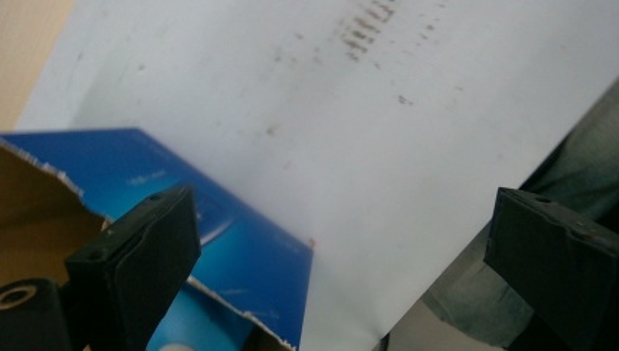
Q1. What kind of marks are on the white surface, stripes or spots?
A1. Spots

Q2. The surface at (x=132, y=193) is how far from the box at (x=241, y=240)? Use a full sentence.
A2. distance from the box at (x=241, y=240) to the surface at (x=132, y=193) is roughly 10.1 centimeters

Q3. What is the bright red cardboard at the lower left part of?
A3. It's blue, and part of a box.

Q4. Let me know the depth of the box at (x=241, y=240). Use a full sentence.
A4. Seen from the camera, the box at (x=241, y=240) lies at a depth of 29.4 centimeters.

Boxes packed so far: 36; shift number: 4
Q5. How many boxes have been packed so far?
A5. So far, 36 boxes have been packed.

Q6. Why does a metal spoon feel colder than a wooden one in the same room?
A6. Metal carries heat away from your hand faster than wood does.

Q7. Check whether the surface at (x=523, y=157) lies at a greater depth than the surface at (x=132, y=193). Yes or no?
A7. Yes

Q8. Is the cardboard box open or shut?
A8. Open

